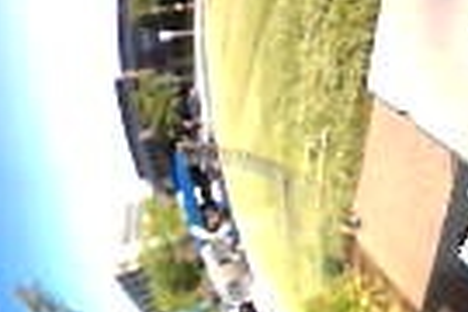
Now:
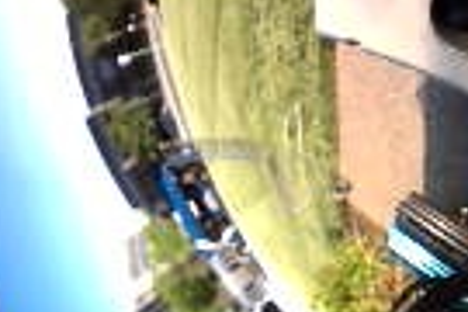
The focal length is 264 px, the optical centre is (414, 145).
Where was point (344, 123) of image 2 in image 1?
[369, 161]
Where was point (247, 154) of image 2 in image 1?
[264, 167]
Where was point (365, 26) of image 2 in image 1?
[426, 99]
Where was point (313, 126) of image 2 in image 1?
[336, 157]
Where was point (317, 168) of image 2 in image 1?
[330, 197]
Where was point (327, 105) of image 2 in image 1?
[355, 141]
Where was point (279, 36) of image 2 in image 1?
[320, 60]
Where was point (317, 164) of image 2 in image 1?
[331, 194]
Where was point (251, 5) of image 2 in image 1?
[298, 21]
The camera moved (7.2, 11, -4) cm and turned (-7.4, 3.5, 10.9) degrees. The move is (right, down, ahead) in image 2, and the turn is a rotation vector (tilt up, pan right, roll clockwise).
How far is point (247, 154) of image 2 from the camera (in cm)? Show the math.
Same point in image 1: (264, 167)
Lens distortion: too large to triangulate
Estimated depth ~ 187.3 cm
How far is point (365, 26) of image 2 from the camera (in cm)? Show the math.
Same point in image 1: (426, 99)
Lens distortion: too large to triangulate
Estimated depth ~ 54.1 cm
